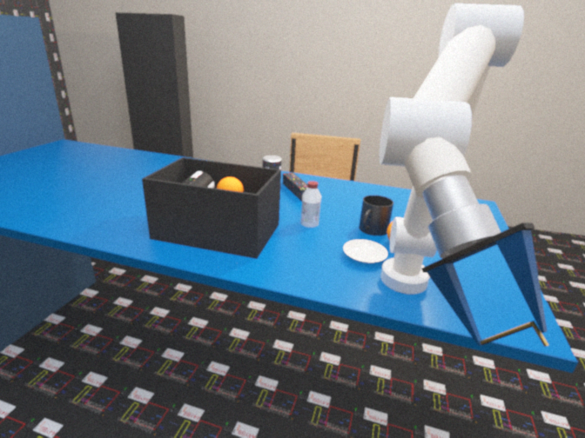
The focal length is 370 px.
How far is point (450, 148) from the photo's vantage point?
404mm

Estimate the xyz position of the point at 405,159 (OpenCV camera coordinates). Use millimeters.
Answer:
(130, -69, 430)

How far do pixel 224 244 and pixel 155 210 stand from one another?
0.20m

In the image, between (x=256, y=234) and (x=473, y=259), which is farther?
(x=473, y=259)

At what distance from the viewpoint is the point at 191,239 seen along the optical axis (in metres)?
0.94

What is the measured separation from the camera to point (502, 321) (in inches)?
29.70

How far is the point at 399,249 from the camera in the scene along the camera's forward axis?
0.79 m

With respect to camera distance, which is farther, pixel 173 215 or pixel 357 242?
pixel 357 242

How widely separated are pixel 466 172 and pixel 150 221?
0.78 metres

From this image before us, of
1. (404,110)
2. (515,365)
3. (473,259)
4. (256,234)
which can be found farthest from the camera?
(515,365)

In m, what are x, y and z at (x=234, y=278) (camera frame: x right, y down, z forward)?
(-0.132, 0.135, 0.833)

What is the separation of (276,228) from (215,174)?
0.771 feet

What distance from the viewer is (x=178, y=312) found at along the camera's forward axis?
78.51 inches

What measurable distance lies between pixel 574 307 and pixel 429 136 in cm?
246.5

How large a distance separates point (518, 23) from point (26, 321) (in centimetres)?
219.8

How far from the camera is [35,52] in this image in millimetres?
1598

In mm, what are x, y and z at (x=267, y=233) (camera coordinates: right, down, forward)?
(-67, 38, 975)

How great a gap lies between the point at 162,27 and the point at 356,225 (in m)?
2.06

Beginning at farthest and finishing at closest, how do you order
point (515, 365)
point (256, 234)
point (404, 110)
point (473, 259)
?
point (515, 365)
point (473, 259)
point (256, 234)
point (404, 110)

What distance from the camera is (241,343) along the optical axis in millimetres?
1817

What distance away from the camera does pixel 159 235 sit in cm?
95.7

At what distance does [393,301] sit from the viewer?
792mm

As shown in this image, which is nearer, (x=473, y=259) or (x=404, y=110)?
(x=404, y=110)
